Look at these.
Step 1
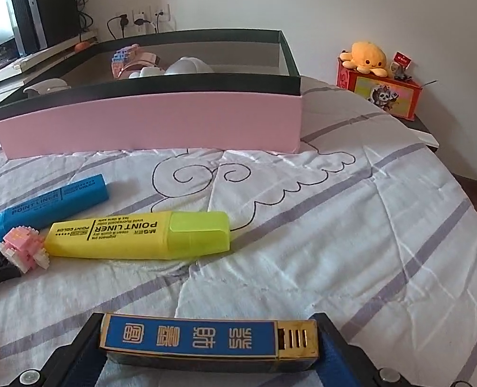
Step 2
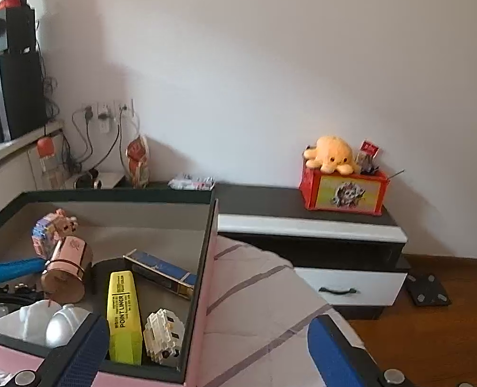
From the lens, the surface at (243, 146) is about 121.7 centimeters away.
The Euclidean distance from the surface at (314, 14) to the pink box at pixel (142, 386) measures 125.0 centimeters.
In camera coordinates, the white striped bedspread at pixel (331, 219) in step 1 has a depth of 15.5 centimeters.
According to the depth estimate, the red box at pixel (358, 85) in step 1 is 100.0 centimeters from the camera.
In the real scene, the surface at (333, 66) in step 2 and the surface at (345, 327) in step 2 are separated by 109.7 centimeters, point to point.
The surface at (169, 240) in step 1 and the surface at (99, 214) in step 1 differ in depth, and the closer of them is the surface at (169, 240) in step 1.
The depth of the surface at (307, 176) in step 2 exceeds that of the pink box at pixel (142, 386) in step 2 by 97.4 centimeters.
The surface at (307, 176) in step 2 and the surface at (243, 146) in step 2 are 29.6 centimeters apart.
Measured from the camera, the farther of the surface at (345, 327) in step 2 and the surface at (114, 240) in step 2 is the surface at (114, 240) in step 2.
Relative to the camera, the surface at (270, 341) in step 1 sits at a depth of 8.8 centimeters.
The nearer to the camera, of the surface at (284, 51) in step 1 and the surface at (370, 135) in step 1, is the surface at (370, 135) in step 1.
